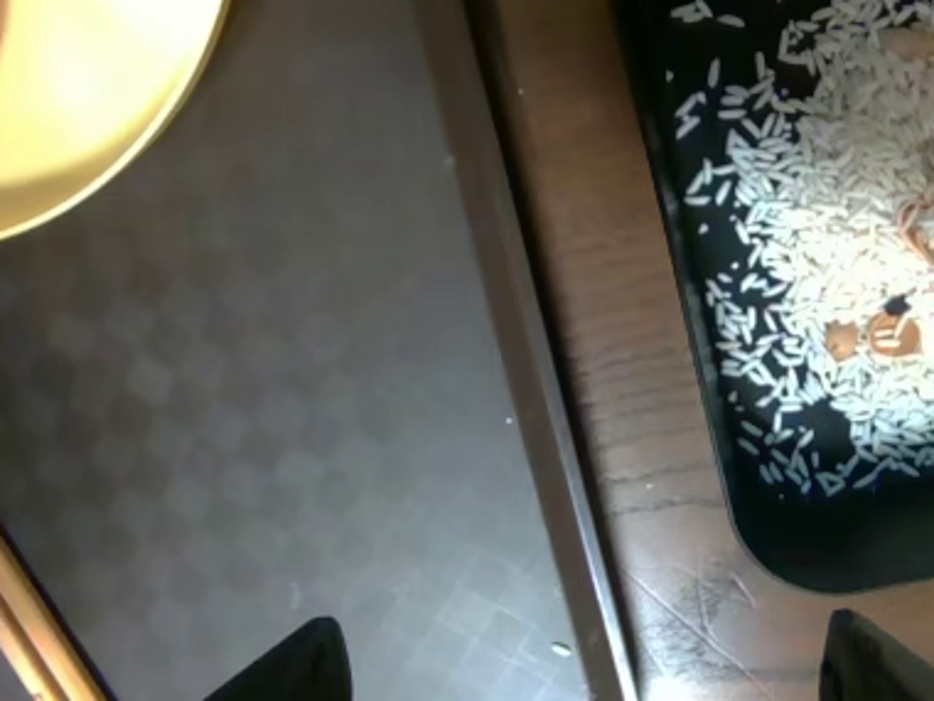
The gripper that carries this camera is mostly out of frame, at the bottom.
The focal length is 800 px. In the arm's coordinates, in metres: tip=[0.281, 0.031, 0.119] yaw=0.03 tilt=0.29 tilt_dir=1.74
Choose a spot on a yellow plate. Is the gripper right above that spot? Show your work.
Yellow plate: at (111, 15)
Where the gripper would land: (592, 451)
Gap right in the picture ≈ -0.126 m
Gap up in the picture ≈ 0.116 m
Picture right, in the arm's axes = (cos(yaw), sin(yaw)) = (cos(0.03), sin(0.03)) = (1.000, 0.030)
Picture up, in the arm's axes = (-sin(yaw), cos(yaw)) = (-0.030, 1.000)
Move = gap right × picture right + gap up × picture up = -0.126 × (1.000, 0.030) + 0.116 × (-0.030, 1.000) = (-0.129, 0.112) m
Goal = tip + move = (0.281, 0.031) + (-0.129, 0.112) = (0.152, 0.143) m
Length of the move = √((-0.129)² + 0.112²) = 0.171 m
Lined up (within 0.02 m)? 0.171 ≥ 0.02, so no
